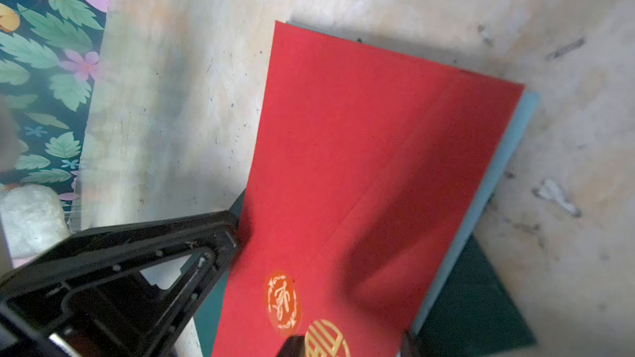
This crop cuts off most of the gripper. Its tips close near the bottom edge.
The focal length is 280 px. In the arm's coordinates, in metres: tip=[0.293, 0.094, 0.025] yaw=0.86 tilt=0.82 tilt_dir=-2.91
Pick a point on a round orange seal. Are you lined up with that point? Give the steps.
Round orange seal: at (282, 302)
Going straight down, the gripper lands at: (361, 339)
Offset right in the image ≈ -0.047 m
Offset up in the image ≈ 0.001 m
Image right, in the arm's axes = (cos(yaw), sin(yaw)) = (cos(0.86), sin(0.86)) = (0.652, 0.758)
Image up, in the arm's axes = (-sin(yaw), cos(yaw)) = (-0.758, 0.652)
Move = offset right × image right + offset up × image up = -0.047 × (0.652, 0.758) + 0.001 × (-0.758, 0.652) = (-0.031, -0.035) m
Target = tip + move = (0.293, 0.094) + (-0.031, -0.035) = (0.262, 0.059) m
Length of the move = √((-0.031)² + (-0.035)²) = 0.047 m
Lined up (within 0.02 m)? 0.047 ≥ 0.02, so no
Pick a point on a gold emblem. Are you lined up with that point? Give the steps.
Gold emblem: at (328, 355)
Going straight down, the gripper lands at: (361, 339)
Offset right in the image ≈ -0.016 m
Offset up in the image ≈ -0.011 m
Image right, in the arm's axes = (cos(yaw), sin(yaw)) = (cos(0.86), sin(0.86)) = (0.652, 0.758)
Image up, in the arm's axes = (-sin(yaw), cos(yaw)) = (-0.758, 0.652)
Move = offset right × image right + offset up × image up = -0.016 × (0.652, 0.758) + (-0.011) × (-0.758, 0.652) = (-0.002, -0.019) m
Target = tip + move = (0.293, 0.094) + (-0.002, -0.019) = (0.291, 0.075) m
Length of the move = √((-0.002)² + (-0.019)²) = 0.019 m
Lined up (within 0.02 m)? 0.019 < 0.02, so yes
